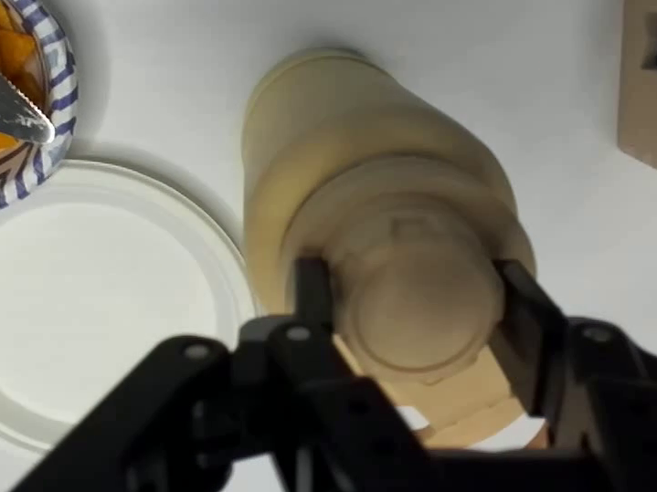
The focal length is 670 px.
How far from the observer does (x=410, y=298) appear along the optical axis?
0.15 meters

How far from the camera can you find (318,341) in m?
0.12

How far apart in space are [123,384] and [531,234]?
369 mm

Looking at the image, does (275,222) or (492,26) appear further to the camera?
(492,26)

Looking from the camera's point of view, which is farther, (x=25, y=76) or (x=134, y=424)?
(x=25, y=76)

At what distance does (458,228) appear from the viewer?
0.532 feet

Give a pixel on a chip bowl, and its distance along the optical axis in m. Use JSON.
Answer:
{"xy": [57, 68], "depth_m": 0.334}

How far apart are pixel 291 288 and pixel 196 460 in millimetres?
55

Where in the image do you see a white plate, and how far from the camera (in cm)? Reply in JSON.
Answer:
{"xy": [86, 306], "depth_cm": 42.4}

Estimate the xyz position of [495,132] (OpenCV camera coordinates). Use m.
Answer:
(0.100, -0.068, 0.408)

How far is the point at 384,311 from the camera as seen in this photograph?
155 millimetres

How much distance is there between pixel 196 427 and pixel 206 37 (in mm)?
299

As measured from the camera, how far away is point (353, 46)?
37.8cm

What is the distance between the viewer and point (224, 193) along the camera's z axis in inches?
15.96

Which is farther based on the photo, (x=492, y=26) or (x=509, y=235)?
(x=492, y=26)

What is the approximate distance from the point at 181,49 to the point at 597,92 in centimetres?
24.3

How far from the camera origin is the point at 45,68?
0.34 meters

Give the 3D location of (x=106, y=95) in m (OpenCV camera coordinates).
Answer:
(-0.128, -0.087, 0.375)

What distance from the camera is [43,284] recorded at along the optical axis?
1.361ft
